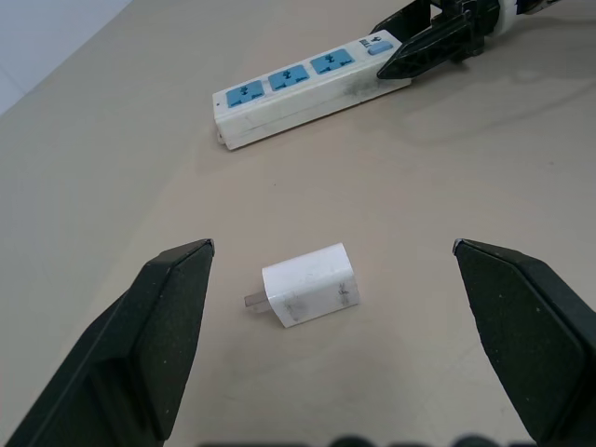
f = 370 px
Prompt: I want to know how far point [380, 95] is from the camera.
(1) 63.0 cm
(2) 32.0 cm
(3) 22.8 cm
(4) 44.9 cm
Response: (2)

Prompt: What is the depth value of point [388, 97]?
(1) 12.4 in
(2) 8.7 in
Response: (1)

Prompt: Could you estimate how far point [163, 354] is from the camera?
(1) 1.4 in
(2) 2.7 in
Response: (2)

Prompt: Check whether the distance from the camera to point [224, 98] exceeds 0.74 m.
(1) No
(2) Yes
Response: (1)

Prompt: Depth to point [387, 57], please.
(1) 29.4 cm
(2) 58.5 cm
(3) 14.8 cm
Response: (1)

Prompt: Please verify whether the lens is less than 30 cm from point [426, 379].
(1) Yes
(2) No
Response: (1)

